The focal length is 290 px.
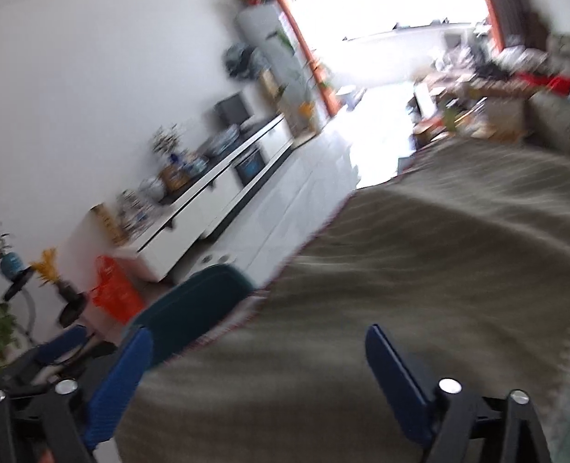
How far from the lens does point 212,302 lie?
0.40 metres

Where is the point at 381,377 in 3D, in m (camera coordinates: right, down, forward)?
(0.038, 0.054, 0.092)

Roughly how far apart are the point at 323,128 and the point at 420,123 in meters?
2.23

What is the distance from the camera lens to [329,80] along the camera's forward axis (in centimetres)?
320.9

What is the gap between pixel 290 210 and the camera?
1896 mm

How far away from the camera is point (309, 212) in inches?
70.24

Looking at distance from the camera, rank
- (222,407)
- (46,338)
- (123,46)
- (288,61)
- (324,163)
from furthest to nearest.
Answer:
(288,61), (324,163), (123,46), (46,338), (222,407)

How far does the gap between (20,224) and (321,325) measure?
1680 mm

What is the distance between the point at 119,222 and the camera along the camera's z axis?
154.1 cm

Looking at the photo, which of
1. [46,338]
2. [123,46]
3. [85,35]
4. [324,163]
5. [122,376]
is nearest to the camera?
[122,376]

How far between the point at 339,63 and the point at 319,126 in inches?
71.90

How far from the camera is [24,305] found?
976 mm

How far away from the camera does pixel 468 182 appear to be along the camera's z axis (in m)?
0.24

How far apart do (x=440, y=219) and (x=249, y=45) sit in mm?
3388

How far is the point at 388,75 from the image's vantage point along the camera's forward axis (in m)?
3.79

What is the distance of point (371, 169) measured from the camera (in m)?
1.98

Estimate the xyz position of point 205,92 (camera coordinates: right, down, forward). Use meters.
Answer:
(-0.692, -1.278, 2.304)

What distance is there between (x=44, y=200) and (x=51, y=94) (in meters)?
0.69

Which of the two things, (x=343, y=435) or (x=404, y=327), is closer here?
(x=343, y=435)

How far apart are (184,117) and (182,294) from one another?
6.877 feet

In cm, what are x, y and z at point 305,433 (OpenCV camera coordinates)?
(1.4, 10.8, 12.5)

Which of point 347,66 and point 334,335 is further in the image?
point 347,66

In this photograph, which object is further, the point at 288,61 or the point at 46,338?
the point at 288,61
